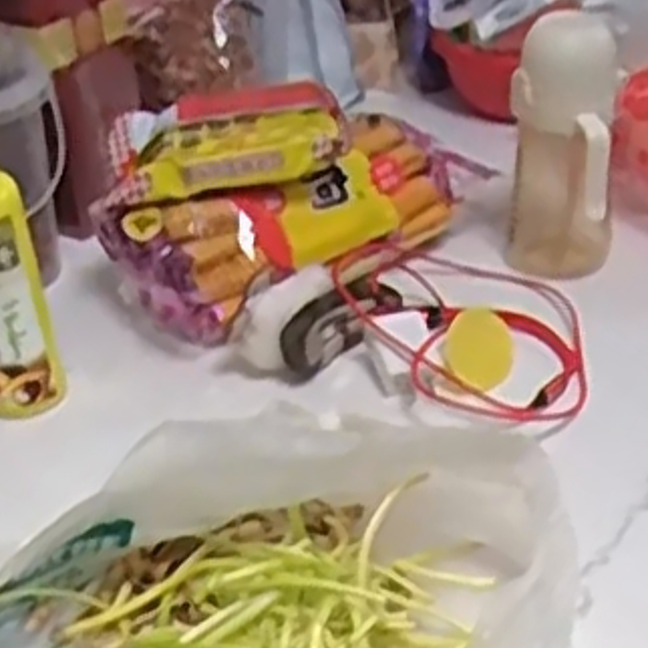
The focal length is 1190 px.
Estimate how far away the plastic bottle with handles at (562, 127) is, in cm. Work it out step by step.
Edge pixels: (567, 9), (560, 279)
True span ≈ 18.2 cm
Span in the image = √((567 − 560)² + (279 − 9)²) = 270 px
Depth = focal length × true span / span in the image = 1190 × 18.2 / 270 = 80.2 cm
